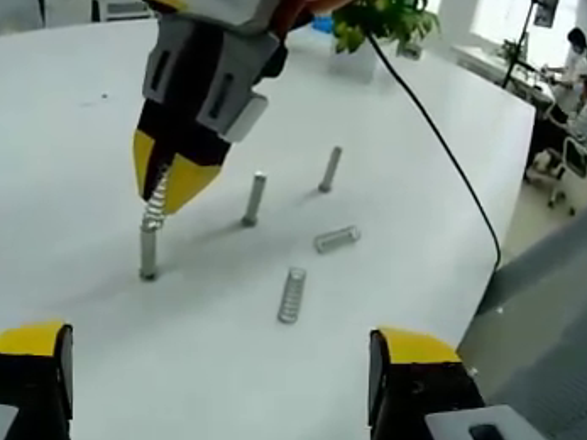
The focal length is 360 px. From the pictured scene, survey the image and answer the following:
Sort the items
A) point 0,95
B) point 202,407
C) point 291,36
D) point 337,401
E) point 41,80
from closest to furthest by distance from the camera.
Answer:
point 202,407 → point 337,401 → point 0,95 → point 41,80 → point 291,36

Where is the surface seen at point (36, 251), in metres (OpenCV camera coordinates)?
(-0.217, 0.035, 0.250)

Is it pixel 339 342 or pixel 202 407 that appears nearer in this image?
pixel 202 407

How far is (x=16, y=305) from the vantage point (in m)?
0.207

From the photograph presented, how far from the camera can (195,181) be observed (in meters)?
0.205

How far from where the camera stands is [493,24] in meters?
4.128

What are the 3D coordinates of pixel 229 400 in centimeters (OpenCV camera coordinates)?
(-3.7, 12.2, 21.6)

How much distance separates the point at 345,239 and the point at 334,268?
42 millimetres

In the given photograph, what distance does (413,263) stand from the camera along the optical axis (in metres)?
0.371

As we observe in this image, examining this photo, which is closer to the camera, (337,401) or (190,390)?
(190,390)

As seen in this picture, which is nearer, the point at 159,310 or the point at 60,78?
the point at 159,310

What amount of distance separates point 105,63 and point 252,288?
1.950 feet

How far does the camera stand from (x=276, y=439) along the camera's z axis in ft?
0.666

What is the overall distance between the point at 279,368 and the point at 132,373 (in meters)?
0.103

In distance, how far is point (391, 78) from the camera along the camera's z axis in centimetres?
99.5

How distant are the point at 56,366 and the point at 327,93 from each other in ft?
2.384

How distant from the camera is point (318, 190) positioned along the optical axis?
43.3 cm

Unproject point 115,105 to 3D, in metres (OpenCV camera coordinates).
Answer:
(-0.268, -0.171, 0.475)

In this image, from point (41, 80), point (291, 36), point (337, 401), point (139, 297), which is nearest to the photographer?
point (337, 401)

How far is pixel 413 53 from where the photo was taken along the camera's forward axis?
1.399m

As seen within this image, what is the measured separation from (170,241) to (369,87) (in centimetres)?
71.6

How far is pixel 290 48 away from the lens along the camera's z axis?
994mm
